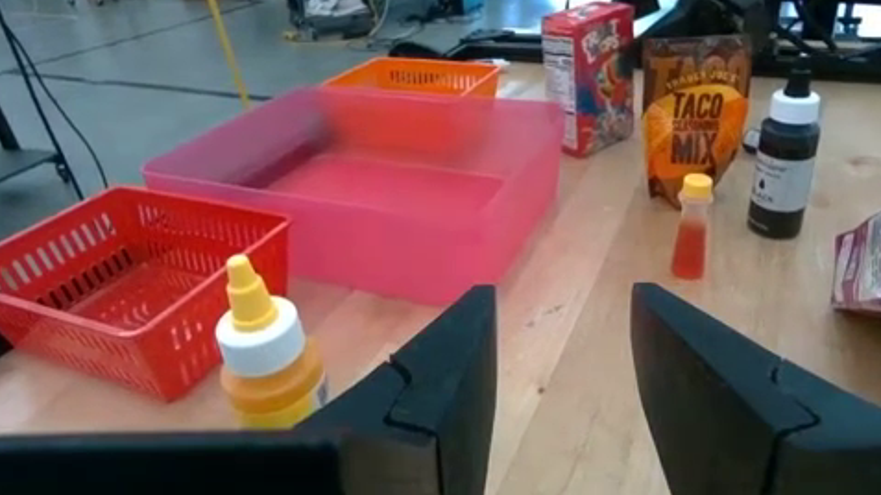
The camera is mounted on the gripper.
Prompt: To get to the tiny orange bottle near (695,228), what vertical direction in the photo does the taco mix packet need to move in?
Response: Down.

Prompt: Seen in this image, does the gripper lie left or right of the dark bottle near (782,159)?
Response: Left.

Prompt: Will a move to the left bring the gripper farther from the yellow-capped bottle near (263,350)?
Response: No.

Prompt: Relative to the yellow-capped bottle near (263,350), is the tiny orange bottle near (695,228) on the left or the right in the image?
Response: Right.

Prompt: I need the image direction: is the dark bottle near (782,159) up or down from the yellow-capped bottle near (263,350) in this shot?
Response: Up.

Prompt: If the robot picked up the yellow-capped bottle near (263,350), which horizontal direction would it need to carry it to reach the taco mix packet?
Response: Right.

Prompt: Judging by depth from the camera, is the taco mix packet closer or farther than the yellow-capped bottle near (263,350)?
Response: Farther.

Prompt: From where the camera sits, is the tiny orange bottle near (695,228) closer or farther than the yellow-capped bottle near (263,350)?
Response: Farther.

